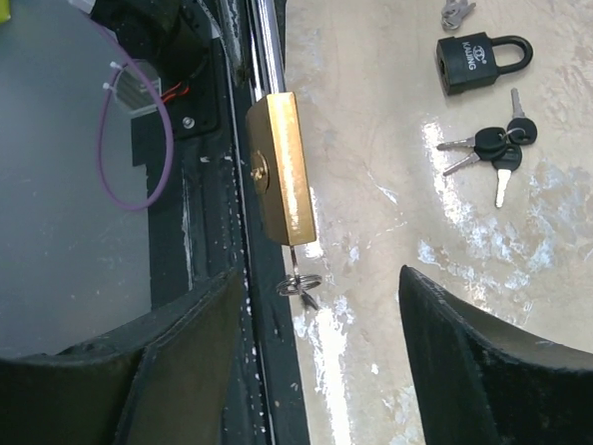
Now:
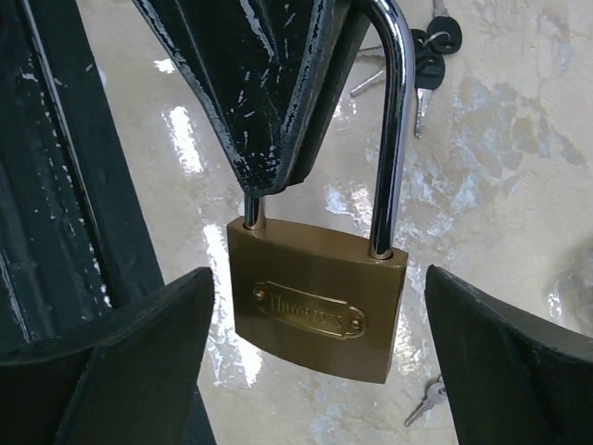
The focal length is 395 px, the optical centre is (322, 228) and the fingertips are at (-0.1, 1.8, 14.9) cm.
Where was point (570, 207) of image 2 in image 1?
out of view
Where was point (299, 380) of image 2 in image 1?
[384, 399]
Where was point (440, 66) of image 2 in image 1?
[518, 154]
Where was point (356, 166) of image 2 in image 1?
[445, 227]
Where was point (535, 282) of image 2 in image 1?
out of view
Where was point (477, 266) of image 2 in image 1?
[553, 320]
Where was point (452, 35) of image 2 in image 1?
[528, 130]
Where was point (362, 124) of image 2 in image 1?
[451, 196]
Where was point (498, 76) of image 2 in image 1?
[572, 162]
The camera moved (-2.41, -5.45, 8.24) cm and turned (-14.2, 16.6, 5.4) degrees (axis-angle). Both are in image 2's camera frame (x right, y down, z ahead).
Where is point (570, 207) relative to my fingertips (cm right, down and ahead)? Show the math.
In image 1: out of view, so can't triangulate
Depth ≈ 30.5 cm
Right of the camera ≈ 19.5 cm
Down from the camera ≈ -1.6 cm
From the fingertips = (right, down, depth) - fingertips = (19.5, -1.6, 30.5) - (-0.1, 1.8, 14.9) = (19.6, -3.4, 15.6) cm
Between the fingers? no
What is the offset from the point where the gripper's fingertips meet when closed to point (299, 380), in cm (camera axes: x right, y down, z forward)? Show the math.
In image 1: (384, 399)
Lens distortion: small
Corrected for the turn = (384, 399) rotated by (14.2, -16.6, -5.4) degrees = (278, 290)
Shift in y = 290 - 380 = -90 px
Pixels from centre = 290 - 228 = 62 px
Depth = (focal length × move down - pixels from centre × move ahead) / shift = (395 × (-5.45) - 62 × 8.24) / (-90) = (-2152.75 - 510.88) / (-90) = -2663.63 / (-90) = 29.6 cm
Right of the camera = (x - centre x) × depth / focal length = (299 - 322) × 29.6 / 395 = -1.7 cm
Down from the camera = (y - centre y) × depth / focal length = (380 - 228) × 29.6 / 395 = 11.4 cm
From the fingertips = (right, down, depth) - fingertips = (-1.7, 11.4, 29.6) - (-0.1, 1.8, 14.9) = (-1.6, 9.6, 14.7) cm
Between the fingers? no
